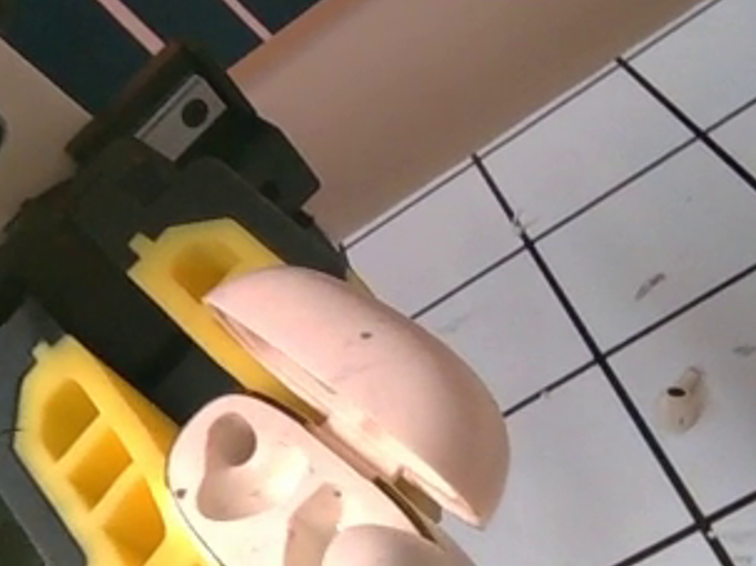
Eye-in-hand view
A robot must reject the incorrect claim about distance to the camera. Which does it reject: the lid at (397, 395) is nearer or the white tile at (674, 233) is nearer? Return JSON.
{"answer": "the white tile is nearer"}
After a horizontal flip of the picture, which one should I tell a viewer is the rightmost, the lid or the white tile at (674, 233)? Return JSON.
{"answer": "the lid"}
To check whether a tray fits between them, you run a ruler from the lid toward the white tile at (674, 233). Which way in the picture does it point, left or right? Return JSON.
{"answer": "right"}
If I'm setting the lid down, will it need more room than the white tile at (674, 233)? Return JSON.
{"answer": "no"}
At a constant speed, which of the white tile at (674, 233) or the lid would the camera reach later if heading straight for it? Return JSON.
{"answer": "the white tile"}
